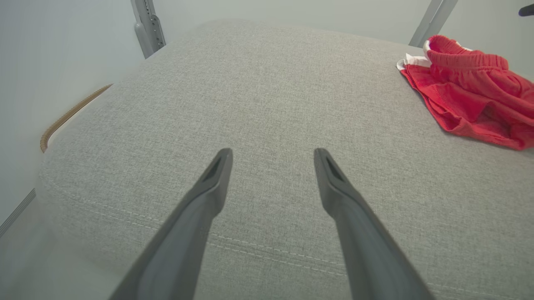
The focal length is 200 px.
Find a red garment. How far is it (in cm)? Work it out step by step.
Position in the image: (467, 99)
Endpoints: (455, 134), (484, 53)
Size in the image = sqrt((484 - 455)^2 + (134 - 53)^2) = 86 px
Actual size ≈ 9.5 cm
Distance = focal length * actual size / size in the image = 200 * 9.5 / 86 = 22.1 cm
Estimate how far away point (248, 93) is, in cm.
25.3
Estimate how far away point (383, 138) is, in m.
0.218
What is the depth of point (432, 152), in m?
0.210
